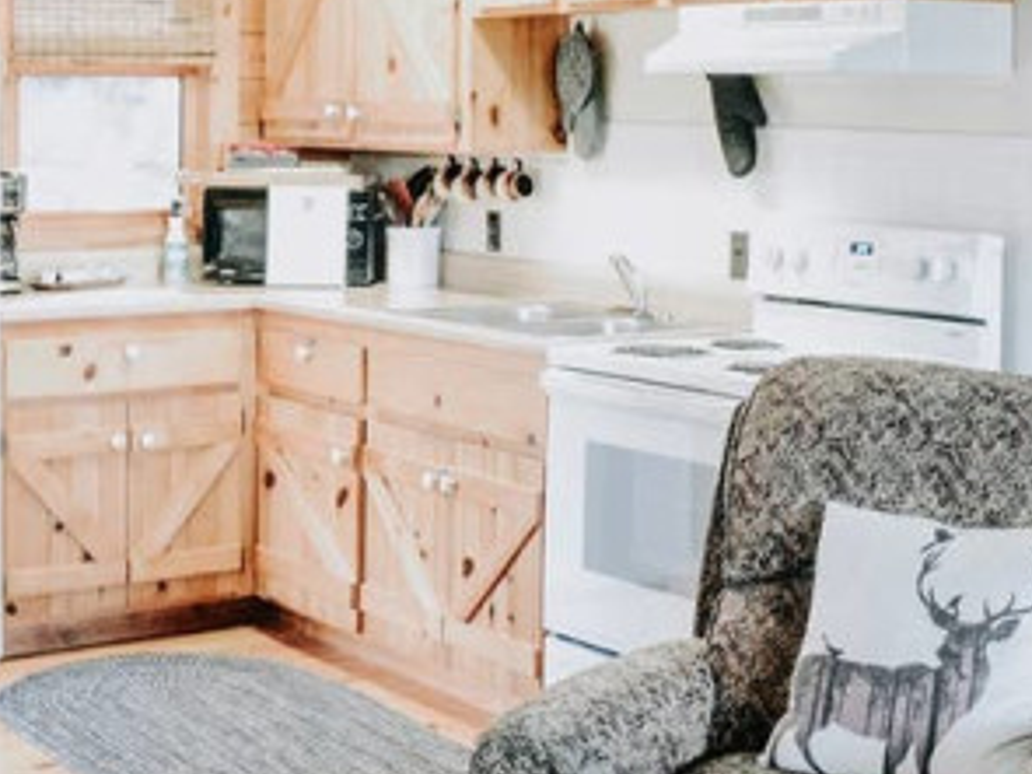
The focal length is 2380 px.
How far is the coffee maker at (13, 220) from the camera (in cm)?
639.8
